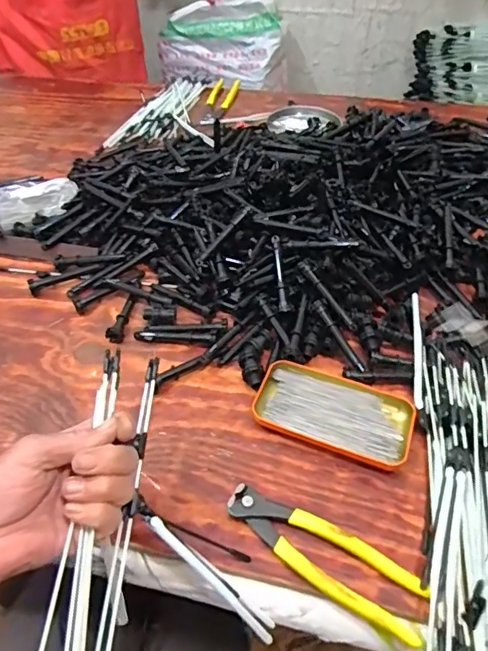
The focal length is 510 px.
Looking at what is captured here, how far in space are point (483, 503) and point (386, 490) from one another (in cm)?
7.6

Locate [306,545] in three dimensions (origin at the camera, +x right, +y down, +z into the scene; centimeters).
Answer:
(5.0, 17.7, 43.9)

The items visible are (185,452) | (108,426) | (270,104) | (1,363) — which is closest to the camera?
(108,426)

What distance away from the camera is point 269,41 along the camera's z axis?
1357mm

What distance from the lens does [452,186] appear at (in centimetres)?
72.1

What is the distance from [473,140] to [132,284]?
613 millimetres

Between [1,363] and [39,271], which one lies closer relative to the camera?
[1,363]

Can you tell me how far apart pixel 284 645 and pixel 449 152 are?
783 millimetres

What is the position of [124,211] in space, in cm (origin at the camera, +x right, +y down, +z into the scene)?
(-15.9, -15.2, 66.2)

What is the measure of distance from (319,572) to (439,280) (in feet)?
1.205

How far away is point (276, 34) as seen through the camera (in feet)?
4.426

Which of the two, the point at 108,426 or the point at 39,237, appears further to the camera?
the point at 39,237

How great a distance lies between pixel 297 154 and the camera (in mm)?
744

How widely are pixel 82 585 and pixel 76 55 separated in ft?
3.964

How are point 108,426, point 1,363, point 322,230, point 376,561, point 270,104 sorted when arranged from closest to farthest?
point 108,426, point 376,561, point 1,363, point 322,230, point 270,104

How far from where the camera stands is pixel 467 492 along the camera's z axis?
1.453 feet

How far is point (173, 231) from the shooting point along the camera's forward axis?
2.136 feet

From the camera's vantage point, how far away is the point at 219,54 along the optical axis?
1392mm

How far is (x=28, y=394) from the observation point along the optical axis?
20.99 inches

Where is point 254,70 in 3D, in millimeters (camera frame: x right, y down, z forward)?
(28, -712, 1375)

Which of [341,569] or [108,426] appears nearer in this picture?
[108,426]

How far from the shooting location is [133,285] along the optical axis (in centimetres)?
62.6

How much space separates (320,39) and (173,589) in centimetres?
164.0
